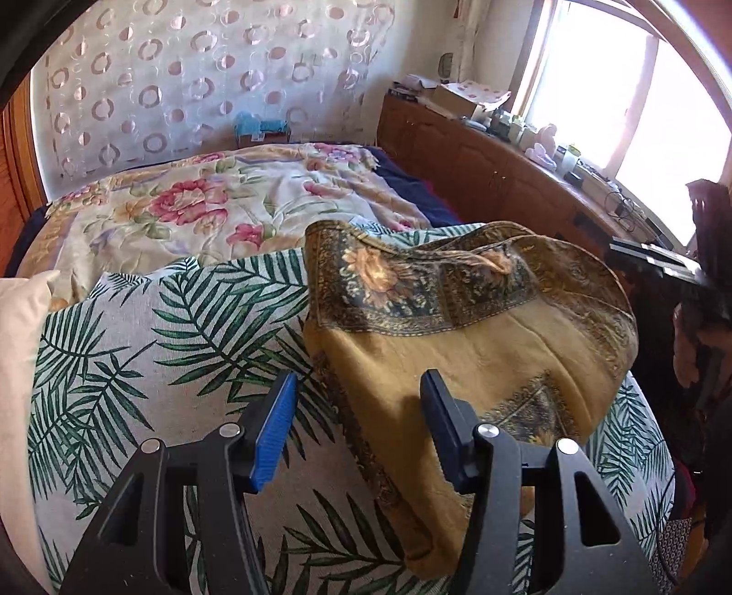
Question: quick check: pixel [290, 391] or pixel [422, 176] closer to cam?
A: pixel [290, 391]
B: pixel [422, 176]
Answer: A: pixel [290, 391]

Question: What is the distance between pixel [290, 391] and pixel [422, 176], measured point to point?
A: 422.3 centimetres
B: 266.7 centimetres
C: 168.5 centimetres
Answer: C: 168.5 centimetres

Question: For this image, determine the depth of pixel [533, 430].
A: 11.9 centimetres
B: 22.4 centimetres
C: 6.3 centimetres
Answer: A: 11.9 centimetres

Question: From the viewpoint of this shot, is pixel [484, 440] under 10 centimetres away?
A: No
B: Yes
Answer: B: Yes

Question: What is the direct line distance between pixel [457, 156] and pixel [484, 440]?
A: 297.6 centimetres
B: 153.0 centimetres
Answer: B: 153.0 centimetres

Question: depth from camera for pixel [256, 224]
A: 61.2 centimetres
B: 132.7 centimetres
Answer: A: 61.2 centimetres

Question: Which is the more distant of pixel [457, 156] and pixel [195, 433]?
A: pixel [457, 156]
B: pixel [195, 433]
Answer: A: pixel [457, 156]

